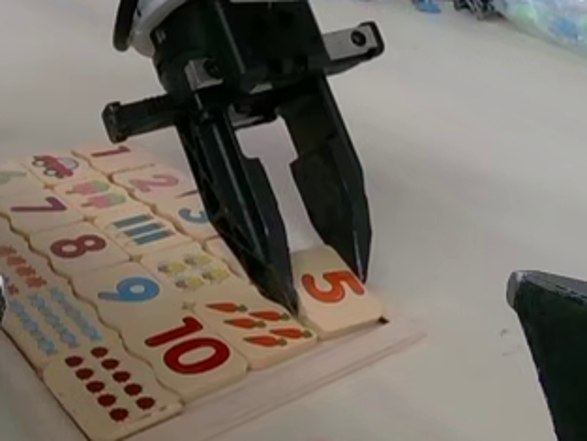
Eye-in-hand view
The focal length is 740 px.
Operator: Say how much deeper the point at column 195, row 256 sits than the point at column 269, row 400. Reply in plain English.
Robot: Relative to the point at column 269, row 400, the point at column 195, row 256 is further back by 0.062 meters.
Operator: Say how much deeper the point at column 45, row 182 sits than the point at column 398, row 319. Reply in plain English.
Robot: Relative to the point at column 398, row 319, the point at column 45, row 182 is further back by 0.061 meters.
Operator: Say how much deeper the point at column 179, row 188 sits than the point at column 567, row 338. Reply in plain English.
Robot: Relative to the point at column 567, row 338, the point at column 179, row 188 is further back by 0.237 meters.
Operator: how far the point at column 27, row 297 from the point at column 567, row 338
Reply in plain English.
Robot: The Euclidean distance from the point at column 27, row 297 to the point at column 567, row 338 measures 0.191 meters.
Operator: Give me the range from the camera to the point at column 27, row 297. Reply in plain English.
Robot: The point at column 27, row 297 has a depth from the camera of 0.238 meters.
